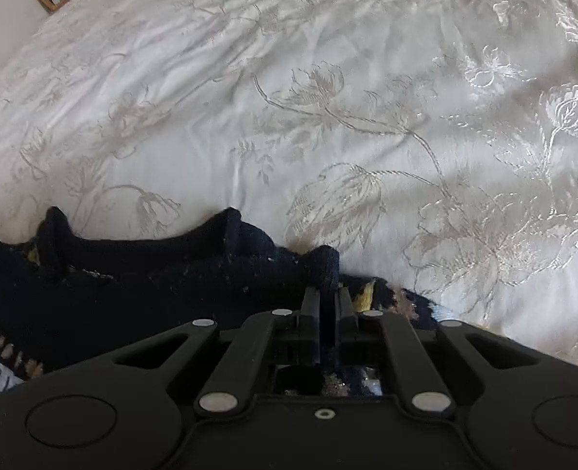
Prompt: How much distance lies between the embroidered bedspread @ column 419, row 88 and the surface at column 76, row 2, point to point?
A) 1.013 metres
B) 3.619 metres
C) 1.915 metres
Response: A

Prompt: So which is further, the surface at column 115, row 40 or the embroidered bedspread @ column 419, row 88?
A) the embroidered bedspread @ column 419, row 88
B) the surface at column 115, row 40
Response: B

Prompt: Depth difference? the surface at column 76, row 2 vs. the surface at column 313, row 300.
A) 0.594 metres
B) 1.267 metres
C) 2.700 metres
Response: A

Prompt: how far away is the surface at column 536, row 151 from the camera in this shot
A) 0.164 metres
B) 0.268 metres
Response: A

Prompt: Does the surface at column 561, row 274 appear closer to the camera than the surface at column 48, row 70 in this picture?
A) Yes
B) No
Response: A

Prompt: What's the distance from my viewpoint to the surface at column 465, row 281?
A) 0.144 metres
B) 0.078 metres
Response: A

